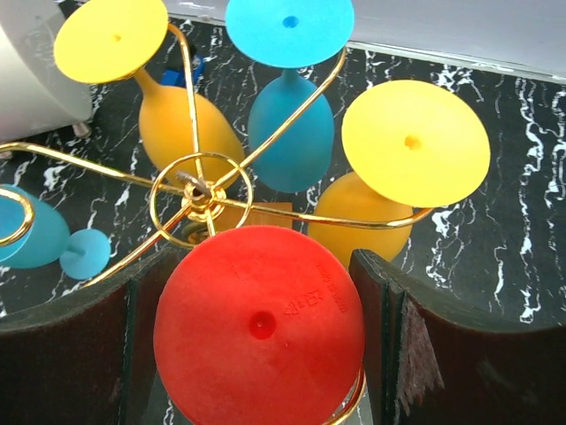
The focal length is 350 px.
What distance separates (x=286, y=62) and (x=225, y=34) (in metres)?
0.506

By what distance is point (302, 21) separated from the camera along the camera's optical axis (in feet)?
0.660

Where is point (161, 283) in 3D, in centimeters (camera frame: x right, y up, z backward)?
(-4.4, -2.4, -12.5)

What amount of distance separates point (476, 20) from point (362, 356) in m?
0.625

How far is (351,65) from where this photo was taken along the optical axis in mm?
597

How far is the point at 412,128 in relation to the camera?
175 mm

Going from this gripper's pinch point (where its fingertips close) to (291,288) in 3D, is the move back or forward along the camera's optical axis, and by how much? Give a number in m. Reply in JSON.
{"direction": "back", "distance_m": 0.024}

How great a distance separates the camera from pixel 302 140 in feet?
0.923

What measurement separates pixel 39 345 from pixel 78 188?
554 millimetres

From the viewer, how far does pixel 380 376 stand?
0.107m

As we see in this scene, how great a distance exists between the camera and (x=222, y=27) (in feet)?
2.054

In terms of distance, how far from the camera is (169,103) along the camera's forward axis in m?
0.268

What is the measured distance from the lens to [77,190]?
53.5 cm

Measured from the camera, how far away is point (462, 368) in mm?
63

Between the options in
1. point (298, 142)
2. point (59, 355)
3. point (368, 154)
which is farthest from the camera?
point (298, 142)

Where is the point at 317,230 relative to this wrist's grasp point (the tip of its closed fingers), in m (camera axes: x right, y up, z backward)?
(0.035, 0.005, -0.134)

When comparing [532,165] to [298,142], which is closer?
[298,142]

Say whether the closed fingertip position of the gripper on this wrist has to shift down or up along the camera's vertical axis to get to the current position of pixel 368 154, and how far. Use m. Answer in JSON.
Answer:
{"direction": "up", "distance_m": 0.046}

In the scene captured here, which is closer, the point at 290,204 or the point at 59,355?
the point at 59,355

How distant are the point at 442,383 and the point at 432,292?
2.9cm

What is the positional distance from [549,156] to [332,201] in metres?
0.489

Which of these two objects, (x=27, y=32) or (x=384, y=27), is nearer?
(x=27, y=32)

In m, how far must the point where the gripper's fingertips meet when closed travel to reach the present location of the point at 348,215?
0.106

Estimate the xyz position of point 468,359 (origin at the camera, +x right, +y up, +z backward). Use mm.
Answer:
(32, -25, -60)

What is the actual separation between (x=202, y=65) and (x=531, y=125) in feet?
1.815

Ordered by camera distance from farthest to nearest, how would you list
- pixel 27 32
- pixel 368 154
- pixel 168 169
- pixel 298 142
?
1. pixel 27 32
2. pixel 298 142
3. pixel 168 169
4. pixel 368 154

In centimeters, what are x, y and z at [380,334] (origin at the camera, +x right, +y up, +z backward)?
(3.0, -3.7, -10.7)
